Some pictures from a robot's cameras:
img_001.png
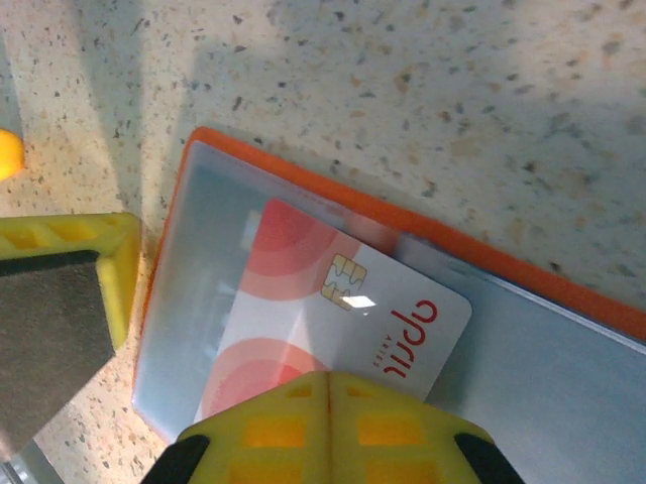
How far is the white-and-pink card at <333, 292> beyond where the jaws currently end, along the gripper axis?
around 1.4 centimeters
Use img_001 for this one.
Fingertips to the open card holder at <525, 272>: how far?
around 5.1 centimeters
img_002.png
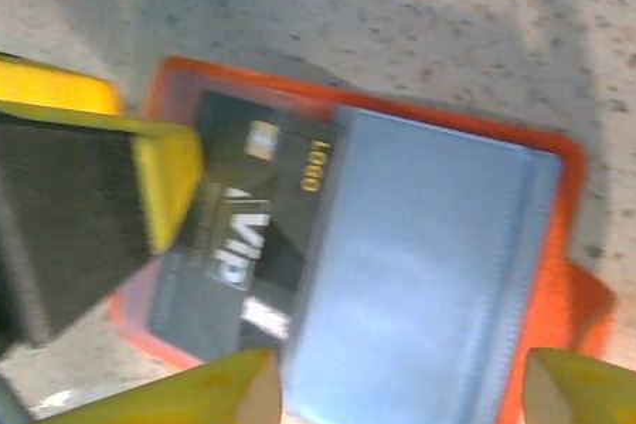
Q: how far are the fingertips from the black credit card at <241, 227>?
around 9.5 centimeters
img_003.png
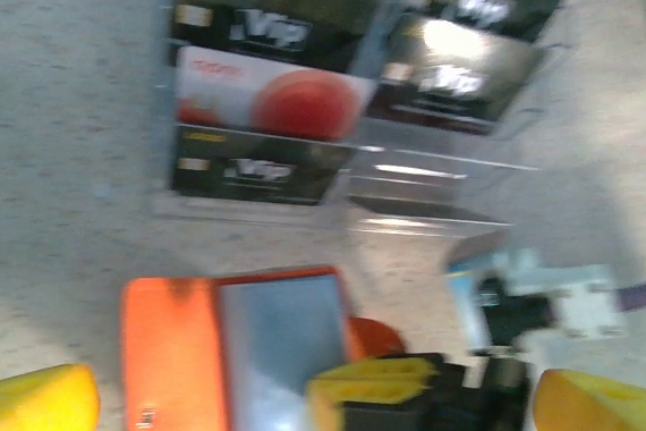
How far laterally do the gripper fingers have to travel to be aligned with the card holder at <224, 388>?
left 4.5 centimeters
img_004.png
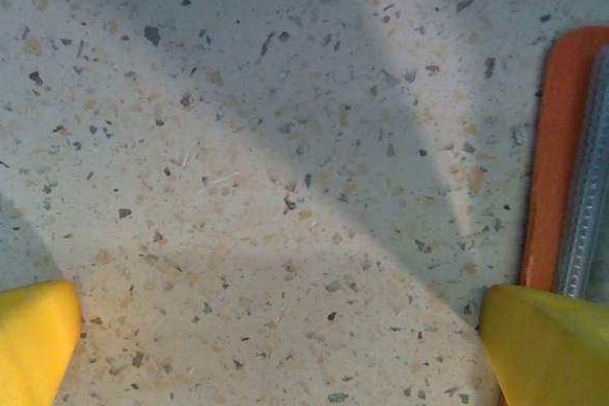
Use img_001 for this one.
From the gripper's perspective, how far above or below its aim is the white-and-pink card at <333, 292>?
up 1.9 centimeters
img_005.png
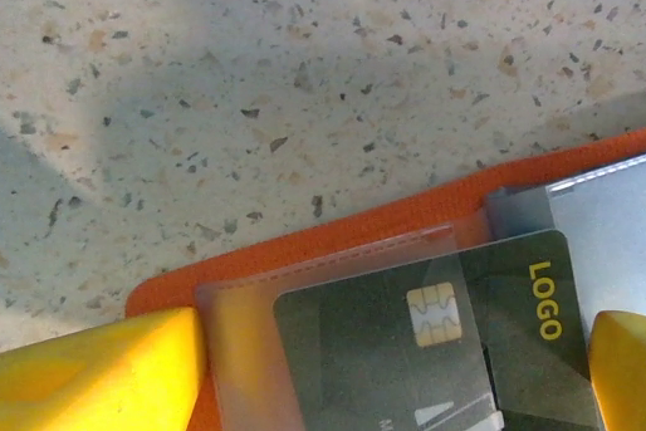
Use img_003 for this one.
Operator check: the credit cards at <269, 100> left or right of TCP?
left
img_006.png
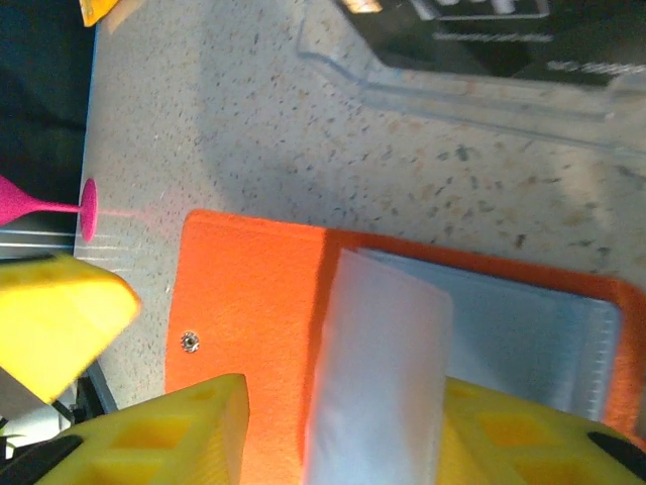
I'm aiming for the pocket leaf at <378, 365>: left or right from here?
right
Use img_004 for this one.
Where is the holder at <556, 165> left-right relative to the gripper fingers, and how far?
right 5.9 centimeters
